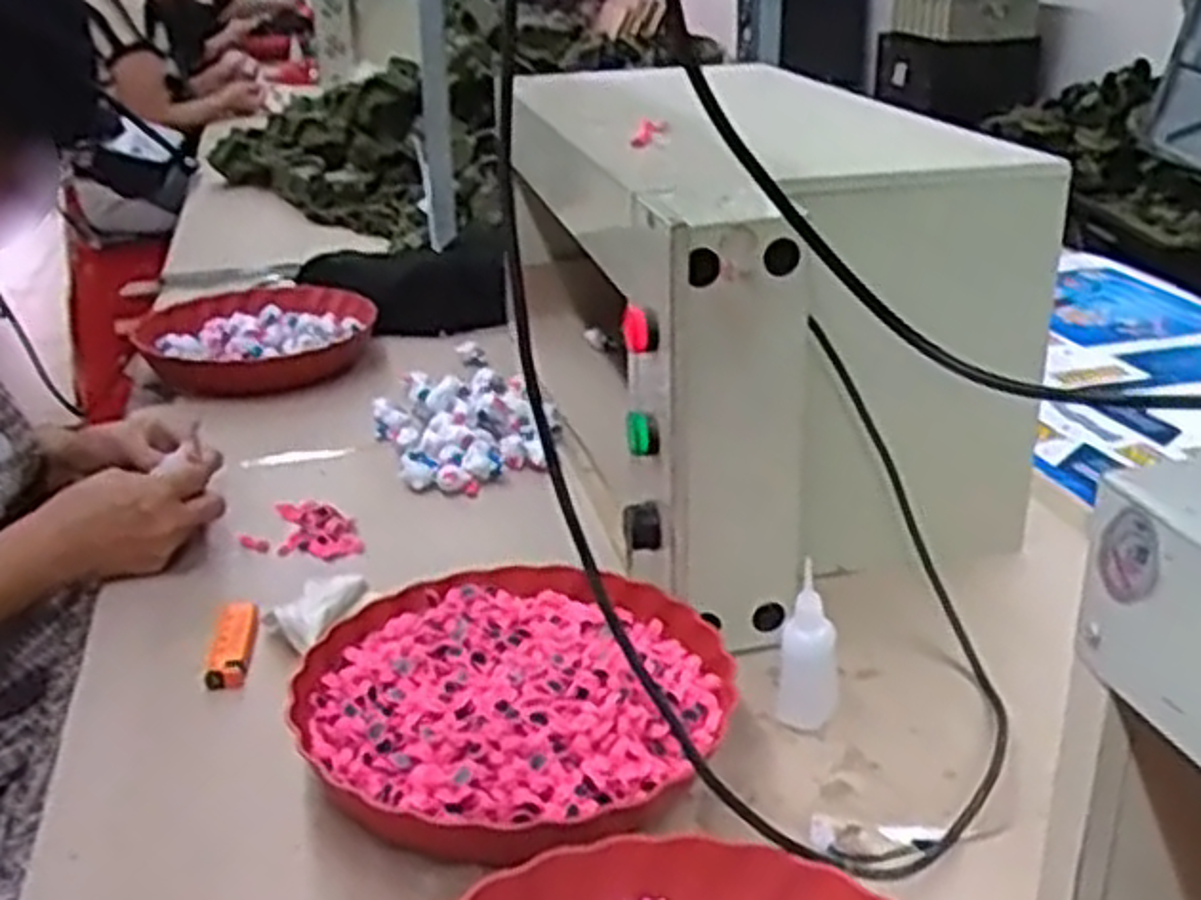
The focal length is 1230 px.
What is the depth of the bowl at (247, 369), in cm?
136.6
